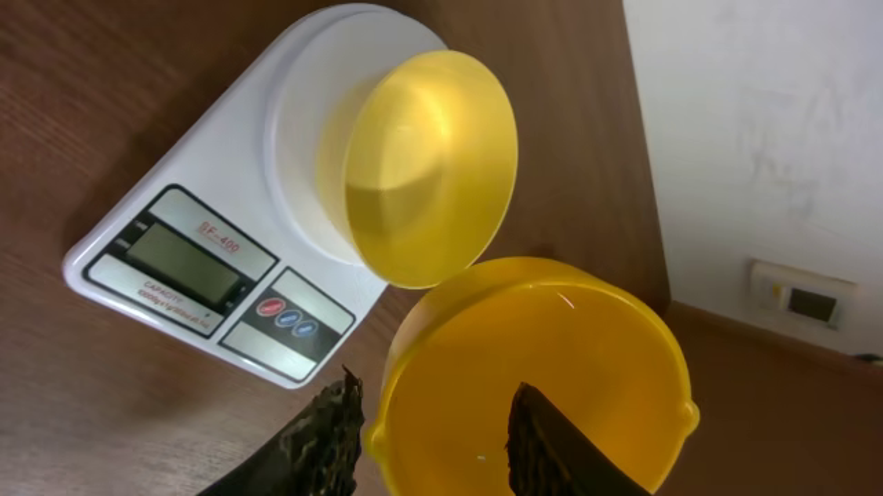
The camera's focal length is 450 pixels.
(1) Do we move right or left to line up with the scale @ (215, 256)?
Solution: Left, that's it.
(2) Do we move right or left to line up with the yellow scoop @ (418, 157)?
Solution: Left, that's it.
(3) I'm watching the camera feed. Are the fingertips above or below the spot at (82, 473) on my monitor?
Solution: In the photo, the fingertips are above the spot at (82, 473).
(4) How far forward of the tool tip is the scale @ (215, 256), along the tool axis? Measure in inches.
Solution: Looks like 5.0 inches.
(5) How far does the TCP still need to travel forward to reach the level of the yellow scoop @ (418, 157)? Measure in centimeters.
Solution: That'd be 19.5 centimeters.
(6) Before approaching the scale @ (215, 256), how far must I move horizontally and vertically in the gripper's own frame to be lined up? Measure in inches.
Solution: You'd move 4.4 inches to the left and 1.2 inches down.
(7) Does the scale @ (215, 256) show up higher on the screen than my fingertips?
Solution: Yes.
